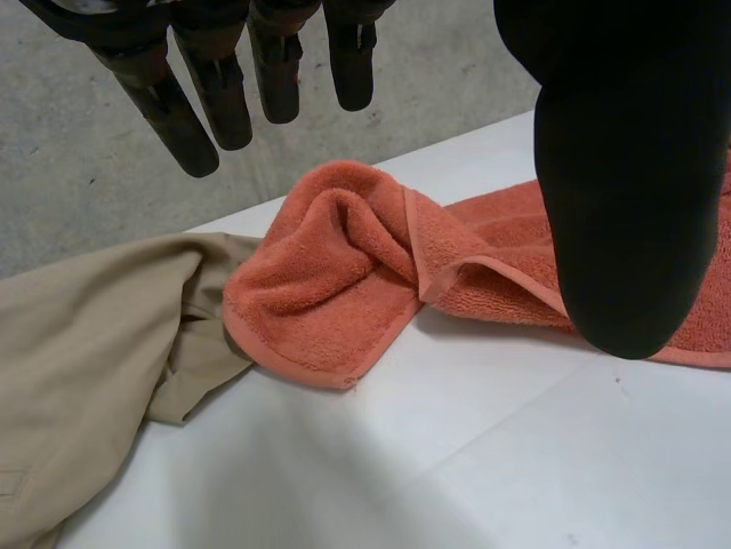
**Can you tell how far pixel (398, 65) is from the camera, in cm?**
approximately 72.6cm

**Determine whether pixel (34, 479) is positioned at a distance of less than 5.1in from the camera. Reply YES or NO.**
NO

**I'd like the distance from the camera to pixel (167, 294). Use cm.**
approximately 30.7cm

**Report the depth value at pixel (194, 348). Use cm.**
approximately 32.1cm

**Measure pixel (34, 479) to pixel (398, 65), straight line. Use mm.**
approximately 708mm

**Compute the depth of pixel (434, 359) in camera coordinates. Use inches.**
approximately 11.7in

